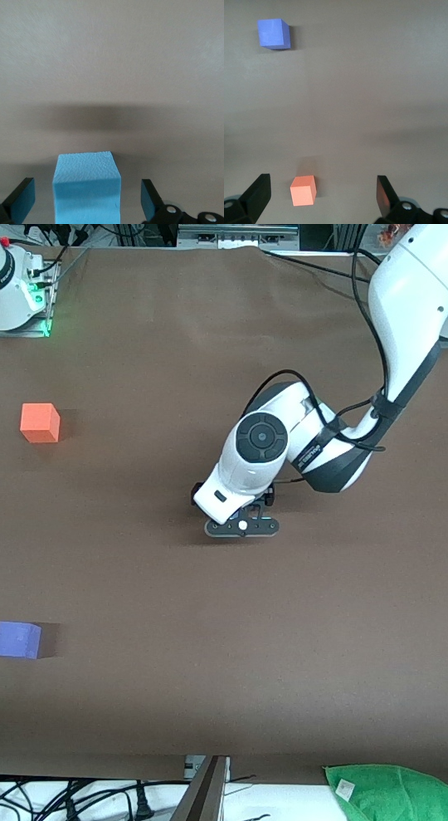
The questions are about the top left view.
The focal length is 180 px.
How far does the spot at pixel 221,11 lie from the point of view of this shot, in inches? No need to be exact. Roughly 8 inches.
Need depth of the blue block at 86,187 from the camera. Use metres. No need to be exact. Around 0.15 metres.
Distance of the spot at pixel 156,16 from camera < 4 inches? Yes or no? No.
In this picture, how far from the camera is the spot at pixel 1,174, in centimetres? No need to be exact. The depth is 20 centimetres.
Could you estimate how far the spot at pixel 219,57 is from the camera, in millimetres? About 216 millimetres from the camera.
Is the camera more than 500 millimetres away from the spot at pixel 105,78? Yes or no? No.
